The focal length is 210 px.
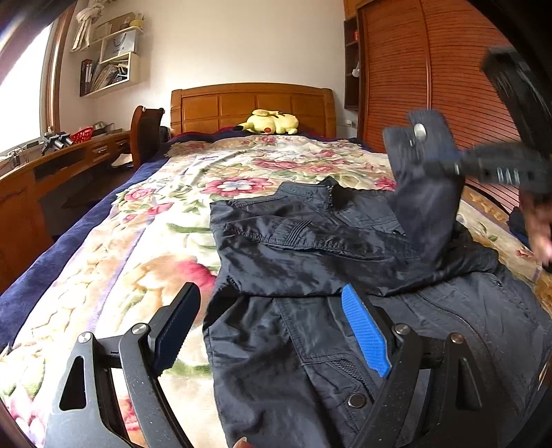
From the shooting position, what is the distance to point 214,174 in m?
0.743

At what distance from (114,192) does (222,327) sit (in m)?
0.699

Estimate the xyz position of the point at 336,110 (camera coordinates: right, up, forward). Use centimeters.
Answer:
(64.9, 118.9, 176.7)

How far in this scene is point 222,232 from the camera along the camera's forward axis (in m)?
0.319

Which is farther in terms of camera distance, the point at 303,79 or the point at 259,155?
the point at 303,79

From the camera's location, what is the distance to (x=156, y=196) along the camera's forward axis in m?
0.569

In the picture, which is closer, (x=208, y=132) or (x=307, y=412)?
(x=307, y=412)

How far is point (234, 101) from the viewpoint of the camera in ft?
4.973

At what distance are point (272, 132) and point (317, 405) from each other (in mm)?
1602

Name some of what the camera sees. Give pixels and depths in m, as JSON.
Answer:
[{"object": "flowered bedspread", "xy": [138, 248], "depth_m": 0.332}, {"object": "wooden headboard", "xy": [252, 107], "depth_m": 1.559}]

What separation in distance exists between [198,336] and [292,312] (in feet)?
0.350

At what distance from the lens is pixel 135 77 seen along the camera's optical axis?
3.914 feet

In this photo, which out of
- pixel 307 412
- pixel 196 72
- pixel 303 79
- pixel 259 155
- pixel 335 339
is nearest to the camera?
pixel 307 412

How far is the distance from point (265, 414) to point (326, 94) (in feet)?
6.978

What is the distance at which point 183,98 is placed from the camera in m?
1.422

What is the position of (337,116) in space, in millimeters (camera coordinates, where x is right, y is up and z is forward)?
(655, 1129, 1800)

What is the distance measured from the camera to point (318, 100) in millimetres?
1633

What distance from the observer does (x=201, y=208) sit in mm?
474
